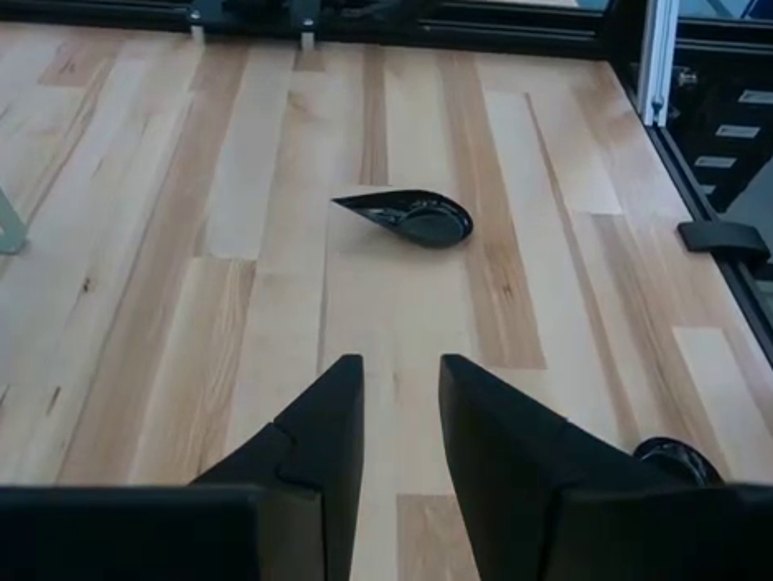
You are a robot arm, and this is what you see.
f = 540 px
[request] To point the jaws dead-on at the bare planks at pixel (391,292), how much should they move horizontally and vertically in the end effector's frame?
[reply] 1.1cm to the right, then 6.3cm down
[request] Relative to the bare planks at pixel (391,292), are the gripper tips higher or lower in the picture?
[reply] lower
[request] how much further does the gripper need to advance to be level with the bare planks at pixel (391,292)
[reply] 22.2cm
